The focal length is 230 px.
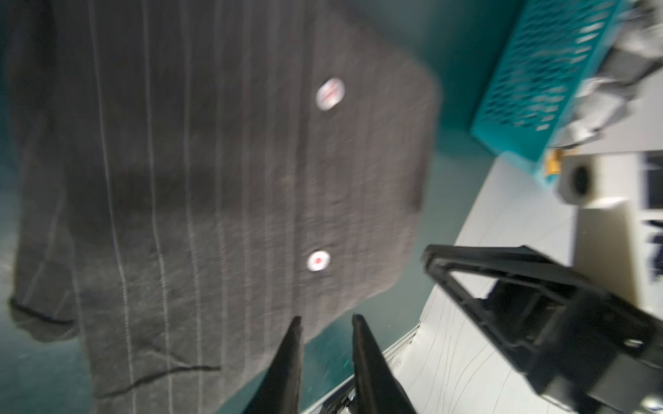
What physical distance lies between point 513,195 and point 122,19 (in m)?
0.66

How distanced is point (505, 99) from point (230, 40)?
0.35 meters

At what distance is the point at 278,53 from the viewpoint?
0.12 meters

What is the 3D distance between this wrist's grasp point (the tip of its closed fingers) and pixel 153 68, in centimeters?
12.7

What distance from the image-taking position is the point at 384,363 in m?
0.07

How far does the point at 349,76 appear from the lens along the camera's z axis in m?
0.15

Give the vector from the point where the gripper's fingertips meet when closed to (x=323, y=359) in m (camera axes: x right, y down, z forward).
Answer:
(-0.008, 0.172, 0.255)

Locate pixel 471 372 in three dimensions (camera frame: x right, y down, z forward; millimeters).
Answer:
(367, 411, 594)

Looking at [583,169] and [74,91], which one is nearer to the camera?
[74,91]

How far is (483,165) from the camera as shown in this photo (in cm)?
48.5

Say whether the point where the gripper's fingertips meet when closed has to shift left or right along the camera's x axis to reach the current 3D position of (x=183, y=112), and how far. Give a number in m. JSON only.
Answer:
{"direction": "left", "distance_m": 0.067}

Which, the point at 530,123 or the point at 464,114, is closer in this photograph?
the point at 530,123

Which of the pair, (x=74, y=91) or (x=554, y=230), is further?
(x=554, y=230)

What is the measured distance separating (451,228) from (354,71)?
466 mm

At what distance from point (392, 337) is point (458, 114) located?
47.0cm

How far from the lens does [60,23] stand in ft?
0.26

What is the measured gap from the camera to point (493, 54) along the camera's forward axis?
0.32m

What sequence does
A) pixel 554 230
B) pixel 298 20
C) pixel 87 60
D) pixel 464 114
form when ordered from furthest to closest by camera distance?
pixel 554 230 → pixel 464 114 → pixel 298 20 → pixel 87 60

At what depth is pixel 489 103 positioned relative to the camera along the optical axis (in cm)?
32.9

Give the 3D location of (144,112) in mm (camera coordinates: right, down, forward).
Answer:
(-80, -36, 101)

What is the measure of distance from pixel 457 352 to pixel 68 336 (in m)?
0.75

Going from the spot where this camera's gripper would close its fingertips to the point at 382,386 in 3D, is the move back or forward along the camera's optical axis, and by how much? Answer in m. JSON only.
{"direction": "back", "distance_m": 0.031}

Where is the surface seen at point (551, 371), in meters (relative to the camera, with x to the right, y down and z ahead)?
(0.134, 0.096, 0.140)

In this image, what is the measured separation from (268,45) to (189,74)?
0.133 feet

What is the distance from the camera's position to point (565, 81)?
0.26m

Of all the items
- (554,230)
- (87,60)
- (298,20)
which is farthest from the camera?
(554,230)

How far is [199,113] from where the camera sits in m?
0.11
